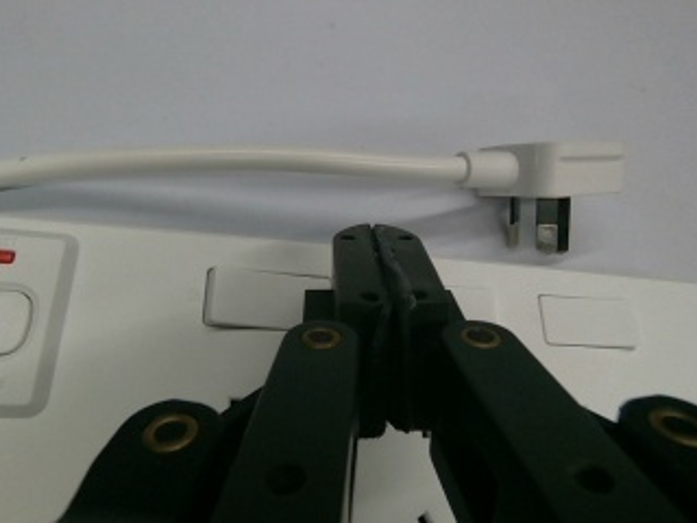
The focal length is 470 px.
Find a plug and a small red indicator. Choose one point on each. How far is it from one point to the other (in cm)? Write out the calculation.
Plug: pixel (565, 168), depth ≈ 13.6 cm
Small red indicator: pixel (1, 256), depth ≈ 9.9 cm
Offset in the image plane ≈ 13.9 cm
Depth offset = 13.6 - 9.9 = 3.7 cm
Distance = sqrt(offset in the image plane^2 + depth offset^2) = sqrt(13.9^2 + 3.7^2) = 14.4 cm
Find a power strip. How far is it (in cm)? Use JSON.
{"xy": [59, 323], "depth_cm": 9.9}
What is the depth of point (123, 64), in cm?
15.3
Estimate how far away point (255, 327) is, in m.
0.11
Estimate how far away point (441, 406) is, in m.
0.08
